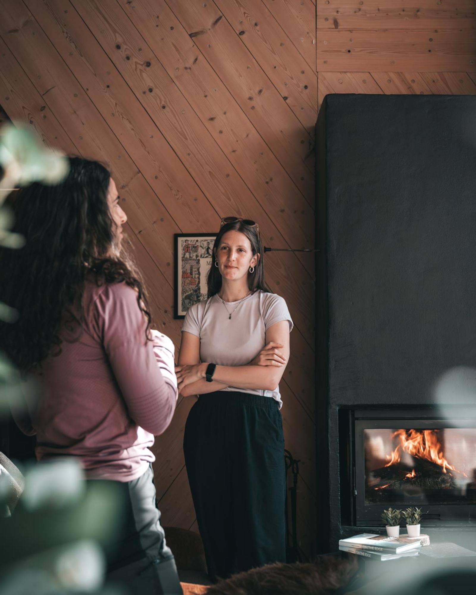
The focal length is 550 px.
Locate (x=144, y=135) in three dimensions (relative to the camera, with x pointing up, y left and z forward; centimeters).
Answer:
(98, 56, 332)

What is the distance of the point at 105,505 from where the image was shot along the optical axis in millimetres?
986

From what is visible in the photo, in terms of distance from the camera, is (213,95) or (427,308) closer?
(427,308)

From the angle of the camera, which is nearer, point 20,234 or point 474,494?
point 20,234

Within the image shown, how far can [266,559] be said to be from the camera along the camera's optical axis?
7.03ft

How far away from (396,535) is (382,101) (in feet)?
6.97

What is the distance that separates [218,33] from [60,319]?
288 cm

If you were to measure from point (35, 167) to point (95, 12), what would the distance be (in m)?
3.19

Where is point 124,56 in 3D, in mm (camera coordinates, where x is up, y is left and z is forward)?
(1473, 693, 3348)

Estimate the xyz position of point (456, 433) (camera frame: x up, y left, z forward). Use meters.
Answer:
(-0.69, -1.11, 2.78)

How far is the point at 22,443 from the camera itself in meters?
2.90

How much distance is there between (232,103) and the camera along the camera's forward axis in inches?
131

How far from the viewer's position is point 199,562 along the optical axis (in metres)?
2.59

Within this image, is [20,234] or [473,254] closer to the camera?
[20,234]

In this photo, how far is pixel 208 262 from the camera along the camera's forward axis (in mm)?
3217

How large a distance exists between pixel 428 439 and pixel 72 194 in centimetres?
235

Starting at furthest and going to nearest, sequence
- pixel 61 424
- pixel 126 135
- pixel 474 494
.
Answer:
pixel 126 135 > pixel 474 494 > pixel 61 424

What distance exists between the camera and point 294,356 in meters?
3.18

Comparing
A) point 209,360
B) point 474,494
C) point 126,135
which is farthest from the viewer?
point 126,135

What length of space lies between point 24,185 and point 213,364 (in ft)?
4.26

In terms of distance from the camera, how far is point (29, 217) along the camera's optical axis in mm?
1043

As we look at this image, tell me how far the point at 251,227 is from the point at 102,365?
154 centimetres

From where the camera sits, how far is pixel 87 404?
3.40 ft
